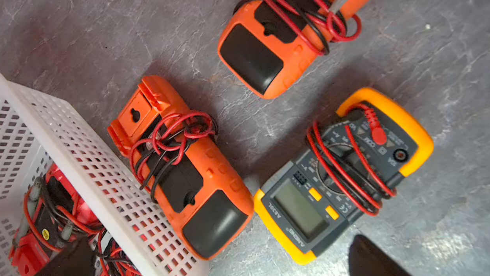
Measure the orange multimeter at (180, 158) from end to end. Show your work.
Real size ≈ 16.4 cm
Opposite edges: (133, 96), (238, 233)
Size in the image = √((238 - 133)² + (233 - 96)²) = 173 px
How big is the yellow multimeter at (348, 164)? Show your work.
Real size ≈ 14.1 cm
Opposite edges: (278, 241), (401, 107)
Size in the image = √((401 - 278)² + (241 - 107)²) = 182 px
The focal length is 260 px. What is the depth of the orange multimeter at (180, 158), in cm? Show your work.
Depth = focal length × real size / size in the image = 260 × 16.4 / 173 = 24.6 cm
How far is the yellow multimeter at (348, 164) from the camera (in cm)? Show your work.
Depth = focal length × real size / size in the image = 260 × 14.1 / 182 = 20.1 cm
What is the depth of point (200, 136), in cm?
23.6
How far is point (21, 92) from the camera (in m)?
0.275
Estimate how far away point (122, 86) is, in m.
0.332
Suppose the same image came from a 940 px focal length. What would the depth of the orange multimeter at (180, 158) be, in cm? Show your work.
Depth = focal length × real size / size in the image = 940 × 16.4 / 173 = 89.1 cm
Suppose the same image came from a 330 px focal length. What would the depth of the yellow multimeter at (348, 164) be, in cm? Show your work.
Depth = focal length × real size / size in the image = 330 × 14.1 / 182 = 25.6 cm
